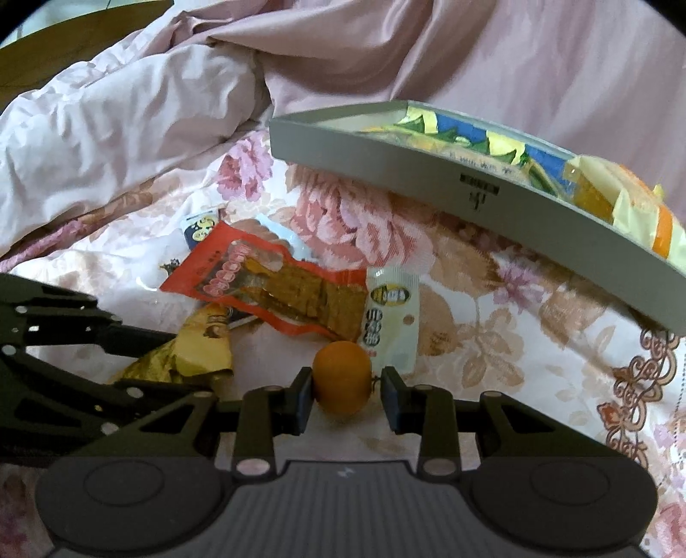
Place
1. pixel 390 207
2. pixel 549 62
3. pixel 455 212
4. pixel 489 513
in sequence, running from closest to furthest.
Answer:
pixel 489 513
pixel 455 212
pixel 390 207
pixel 549 62

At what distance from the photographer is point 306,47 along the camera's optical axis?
0.326 m

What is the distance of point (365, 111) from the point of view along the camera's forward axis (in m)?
0.326

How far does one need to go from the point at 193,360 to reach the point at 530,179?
0.244 m

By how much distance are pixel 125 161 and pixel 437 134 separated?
386 mm

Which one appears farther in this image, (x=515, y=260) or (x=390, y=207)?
(x=390, y=207)

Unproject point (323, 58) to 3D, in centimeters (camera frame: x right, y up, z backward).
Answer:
(-3.3, 33.8, -35.4)

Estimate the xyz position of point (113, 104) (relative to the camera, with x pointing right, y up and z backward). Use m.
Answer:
(-0.273, 0.227, -0.242)

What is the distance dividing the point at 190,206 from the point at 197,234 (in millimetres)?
74

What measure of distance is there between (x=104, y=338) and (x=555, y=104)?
0.566 metres

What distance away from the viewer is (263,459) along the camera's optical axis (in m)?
0.056

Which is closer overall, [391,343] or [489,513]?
[489,513]

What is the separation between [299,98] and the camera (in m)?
0.393

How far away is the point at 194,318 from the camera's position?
0.163 m

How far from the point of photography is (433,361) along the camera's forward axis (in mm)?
183

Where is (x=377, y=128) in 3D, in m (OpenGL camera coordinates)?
(0.037, 0.203, -0.342)

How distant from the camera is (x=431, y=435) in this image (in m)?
0.071

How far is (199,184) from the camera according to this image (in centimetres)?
36.9

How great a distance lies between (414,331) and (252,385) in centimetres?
10.3

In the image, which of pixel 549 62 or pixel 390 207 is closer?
pixel 390 207

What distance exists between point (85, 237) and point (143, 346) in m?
0.244

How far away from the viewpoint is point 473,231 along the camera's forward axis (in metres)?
0.199

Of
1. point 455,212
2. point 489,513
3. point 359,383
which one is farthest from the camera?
point 455,212
